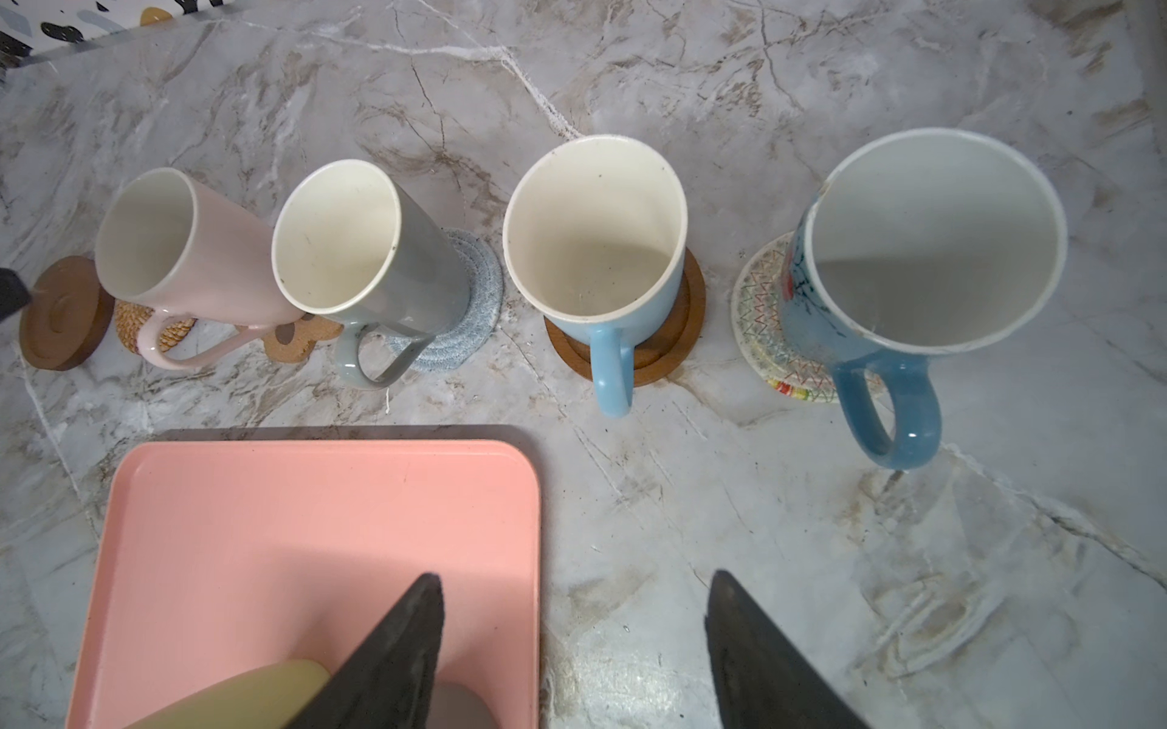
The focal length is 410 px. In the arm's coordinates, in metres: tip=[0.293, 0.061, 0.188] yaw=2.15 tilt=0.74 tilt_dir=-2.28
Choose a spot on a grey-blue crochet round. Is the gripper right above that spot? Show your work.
Grey-blue crochet round: at (457, 344)
Going straight down, the gripper lands at: (639, 512)
Offset right in the picture ~ -0.127 m
Offset up in the picture ~ 0.111 m
Picture right, in the arm's axes = (cos(yaw), sin(yaw)) = (cos(2.15), sin(2.15)) = (-0.547, 0.837)
Picture up, in the arm's axes = (-sin(yaw), cos(yaw)) = (-0.837, -0.547)
Move = offset right * picture right + offset up * picture up = -0.127 * (-0.547, 0.837) + 0.111 * (-0.837, -0.547) = (-0.023, -0.167) m
Target = tip + move = (0.293, 0.061) + (-0.023, -0.167) = (0.270, -0.106) m
Length of the move = sqrt((-0.023)**2 + (-0.167)**2) = 0.169 m
Lined up (within 0.02 m)? 0.169 >= 0.02, so no
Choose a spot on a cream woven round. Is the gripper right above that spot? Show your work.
Cream woven round: at (754, 316)
Going straight down, the gripper lands at: (639, 512)
Offset right in the picture ~ 0.078 m
Offset up in the picture ~ 0.112 m
Picture right, in the arm's axes = (cos(yaw), sin(yaw)) = (cos(2.15), sin(2.15)) = (-0.547, 0.837)
Picture up, in the arm's axes = (-sin(yaw), cos(yaw)) = (-0.837, -0.547)
Move = offset right * picture right + offset up * picture up = 0.078 * (-0.547, 0.837) + 0.112 * (-0.837, -0.547) = (-0.136, 0.004) m
Target = tip + move = (0.293, 0.061) + (-0.136, 0.004) = (0.157, 0.065) m
Length of the move = sqrt((-0.136)**2 + 0.004**2) = 0.136 m
Lined up (within 0.02 m)? 0.136 >= 0.02, so no
